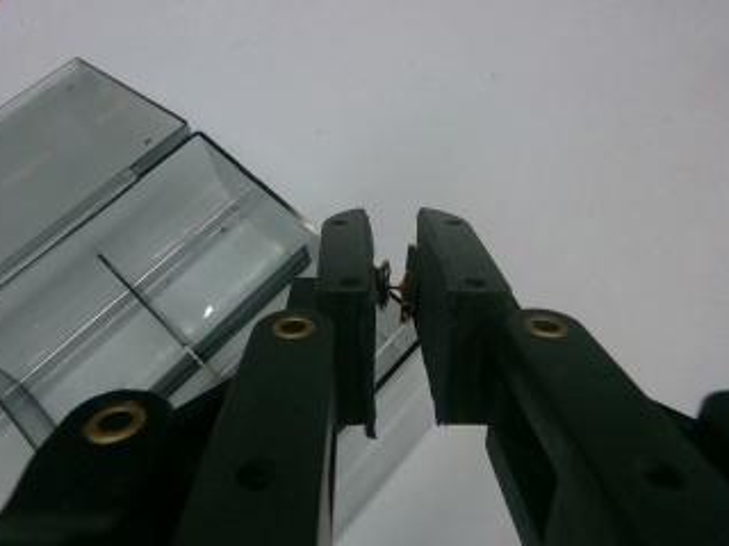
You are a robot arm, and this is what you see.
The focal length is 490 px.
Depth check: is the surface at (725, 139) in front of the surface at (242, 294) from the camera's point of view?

no

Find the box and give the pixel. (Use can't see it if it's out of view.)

(105, 283)

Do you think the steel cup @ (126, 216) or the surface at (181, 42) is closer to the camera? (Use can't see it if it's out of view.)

can't see it

